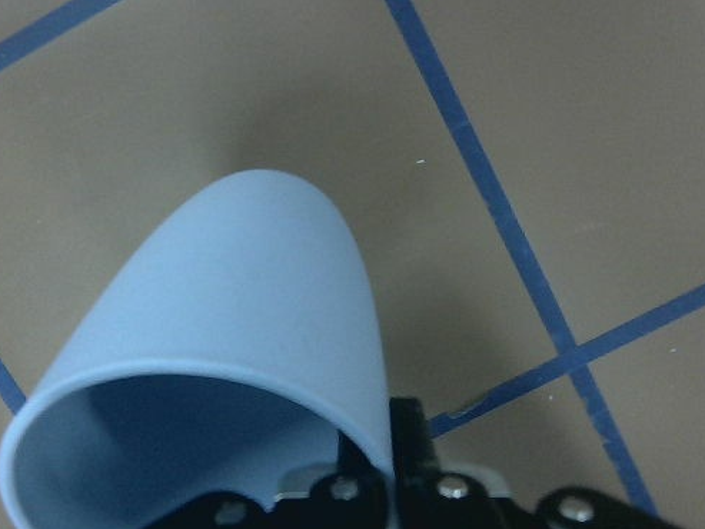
How far into the scene is the spot at x=10, y=236, counting from the camera? -> 29.4 centimeters
I'd like the distance from the camera to the spot at x=599, y=25. -> 28.5 centimeters
Give me the range from the camera to the spot at x=514, y=289. -> 30.8 centimeters
Let me check the distance from the spot at x=629, y=183 to the spot at x=514, y=289. -> 6.9 centimeters
What's the camera depth reading for the spot at x=659, y=375? -> 31.9 centimeters
